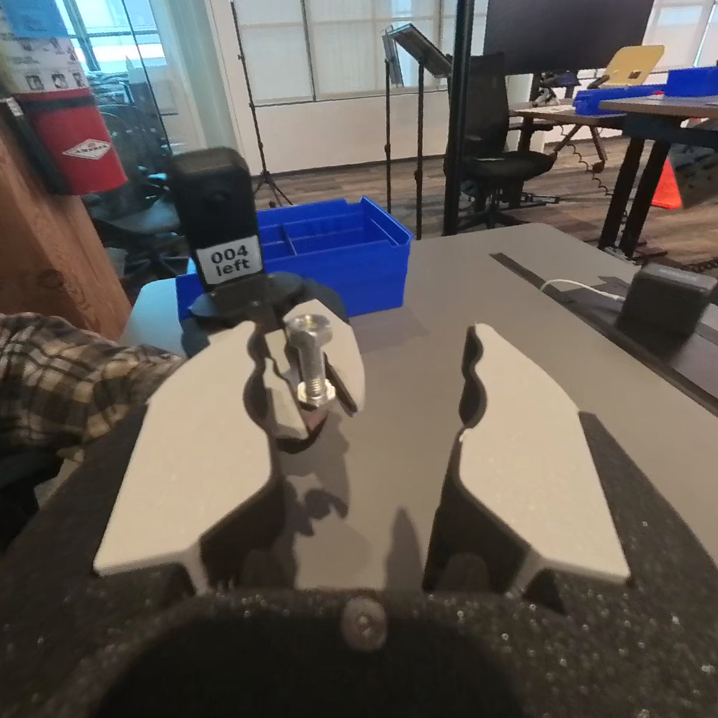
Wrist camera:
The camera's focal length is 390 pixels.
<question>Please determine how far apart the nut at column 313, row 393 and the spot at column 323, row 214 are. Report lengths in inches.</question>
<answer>20.8in</answer>
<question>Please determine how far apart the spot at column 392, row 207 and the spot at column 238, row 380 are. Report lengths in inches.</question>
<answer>147.3in</answer>
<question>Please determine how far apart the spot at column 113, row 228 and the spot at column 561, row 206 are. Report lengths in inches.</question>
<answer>130.2in</answer>
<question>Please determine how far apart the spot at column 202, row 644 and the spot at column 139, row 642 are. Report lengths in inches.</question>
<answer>0.3in</answer>
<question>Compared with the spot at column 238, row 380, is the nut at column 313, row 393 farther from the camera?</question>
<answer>Yes</answer>
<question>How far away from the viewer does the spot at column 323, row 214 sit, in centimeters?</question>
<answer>63.4cm</answer>
